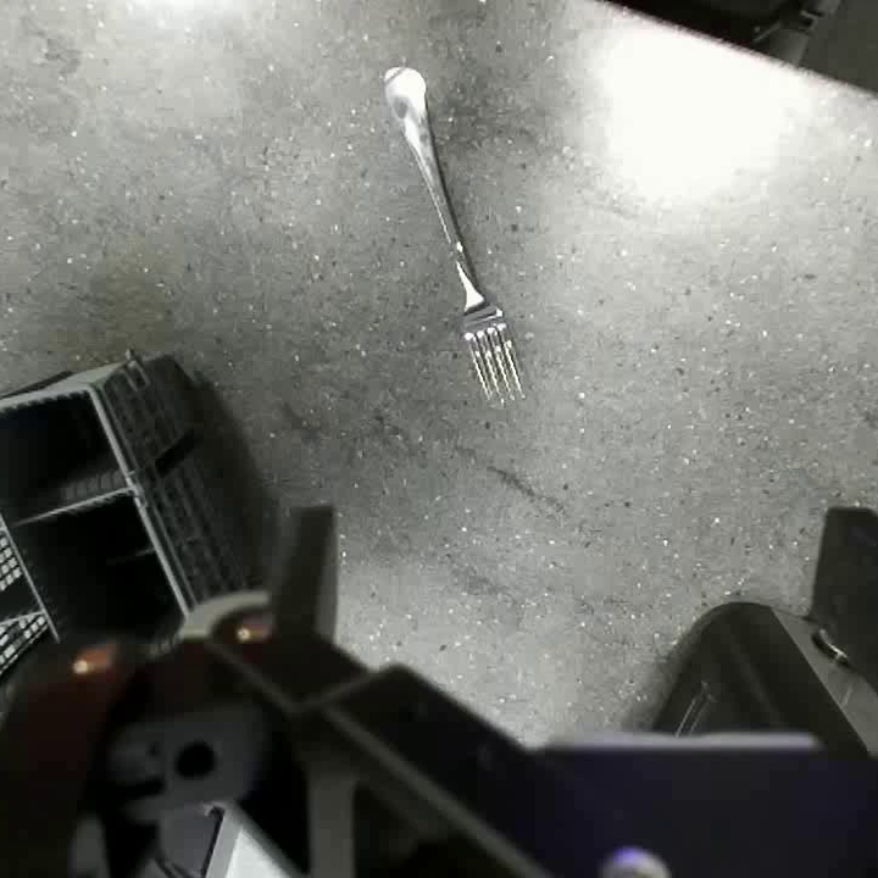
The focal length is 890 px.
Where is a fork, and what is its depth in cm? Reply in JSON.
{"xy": [488, 337], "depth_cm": 54.1}
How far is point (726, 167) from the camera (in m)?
0.506
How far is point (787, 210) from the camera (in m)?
0.510
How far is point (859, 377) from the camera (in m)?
0.533
